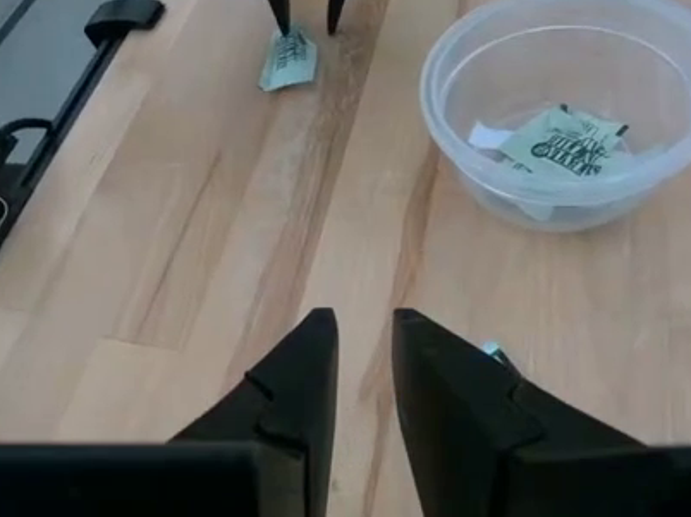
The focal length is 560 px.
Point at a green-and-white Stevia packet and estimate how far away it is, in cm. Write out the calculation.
Location: (289, 60)
Endpoints: (267, 59), (317, 59)
Size in the image = 317 − 267 = 50 px
True size ≈ 3.1 cm
Distance from the camera = focal length × true size / size in the image = 560 × 3.1 / 50 = 34.7 cm
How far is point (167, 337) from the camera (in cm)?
25.0
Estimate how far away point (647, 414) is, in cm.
18.6
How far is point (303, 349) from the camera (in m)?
0.08
